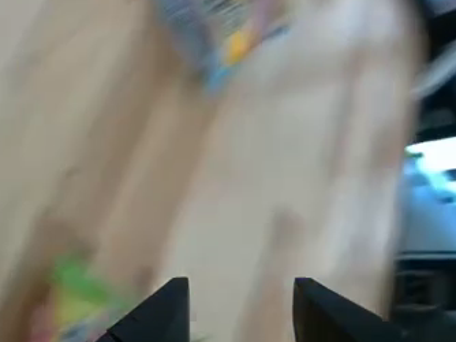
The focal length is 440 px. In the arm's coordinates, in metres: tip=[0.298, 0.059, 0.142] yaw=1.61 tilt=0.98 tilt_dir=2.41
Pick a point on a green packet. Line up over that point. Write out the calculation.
Green packet: at (77, 330)
Spot straight below the gripper: (4, 324)
Offset right in the image ~ 0.027 m
Offset up in the image ~ -0.002 m
Image right, in the arm's axes = (cos(yaw), sin(yaw)) = (cos(1.61), sin(1.61)) = (-0.039, 0.999)
Image up, in the arm's axes = (-sin(yaw), cos(yaw)) = (-0.999, -0.039)
Move = offset right * image right + offset up * image up = 0.027 * (-0.039, 0.999) + (-0.002) * (-0.999, -0.039) = (0.001, 0.027) m
Target = tip + move = (0.298, 0.059) + (0.001, 0.027) = (0.299, 0.086) m
Length of the move = sqrt(0.001**2 + 0.027**2) = 0.027 m
Lined up already (within 0.02 m)? 0.027 >= 0.02, so no
